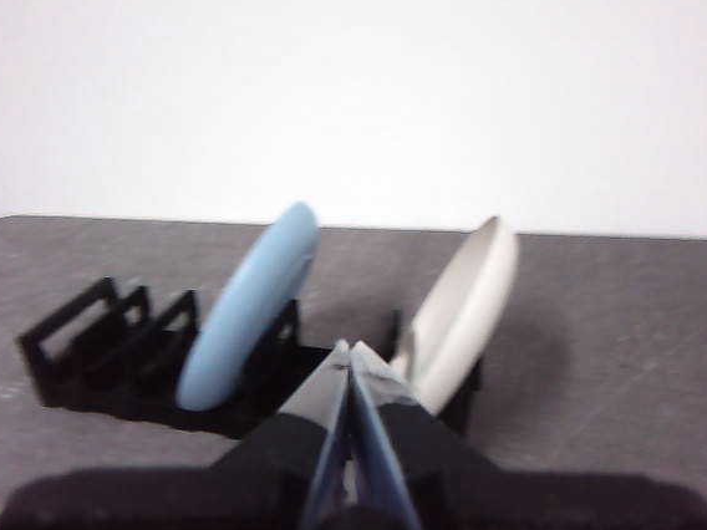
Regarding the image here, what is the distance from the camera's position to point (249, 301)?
15.57 inches

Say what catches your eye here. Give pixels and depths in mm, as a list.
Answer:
- rack (93, 355): 541 mm

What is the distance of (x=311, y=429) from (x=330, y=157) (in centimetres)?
74.3

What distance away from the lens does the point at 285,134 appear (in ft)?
2.66

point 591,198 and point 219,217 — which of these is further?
point 219,217

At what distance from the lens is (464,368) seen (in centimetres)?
35.6

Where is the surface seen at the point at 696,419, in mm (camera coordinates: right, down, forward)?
(276, 125, 457)

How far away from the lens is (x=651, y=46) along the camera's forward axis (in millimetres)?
651

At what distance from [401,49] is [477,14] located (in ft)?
0.33

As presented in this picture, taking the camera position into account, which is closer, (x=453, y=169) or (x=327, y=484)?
(x=327, y=484)

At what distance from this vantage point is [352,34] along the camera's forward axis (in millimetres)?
724

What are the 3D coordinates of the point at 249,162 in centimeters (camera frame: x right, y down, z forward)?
(-15.8, -15.6, 84.7)

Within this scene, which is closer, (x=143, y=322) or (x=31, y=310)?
(x=143, y=322)

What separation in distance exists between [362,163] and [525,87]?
0.783 feet

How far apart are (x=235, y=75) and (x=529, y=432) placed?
1.985 feet

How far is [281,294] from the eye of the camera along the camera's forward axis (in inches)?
17.81

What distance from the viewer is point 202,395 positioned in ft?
1.43

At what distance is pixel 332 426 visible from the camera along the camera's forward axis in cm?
9.7
